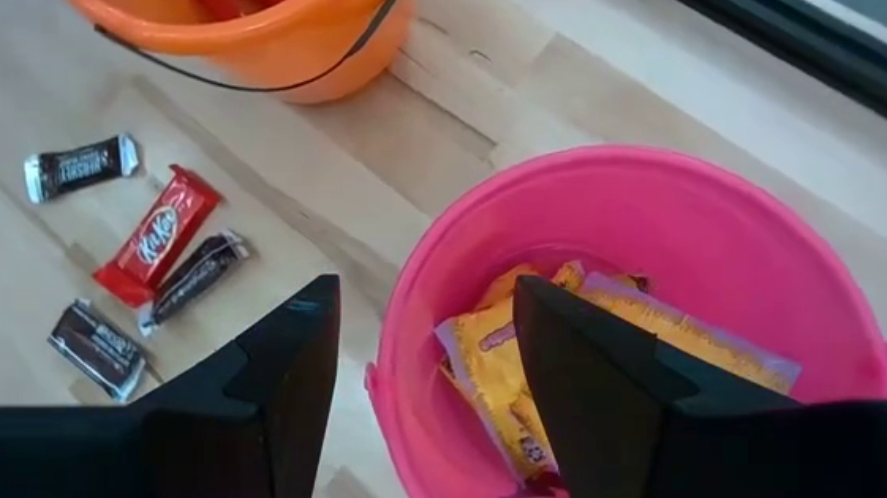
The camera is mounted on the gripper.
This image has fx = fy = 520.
[request] Suppose the image is cut in two down the middle and only the left piece is saved. Is the part of the orange bucket at pixel 304,51 in the saved piece?
[reply] Yes.
[request] Which direction, left or right, would a camera pan that heads away from the orange bucket at pixel 304,51?
[reply] Right.
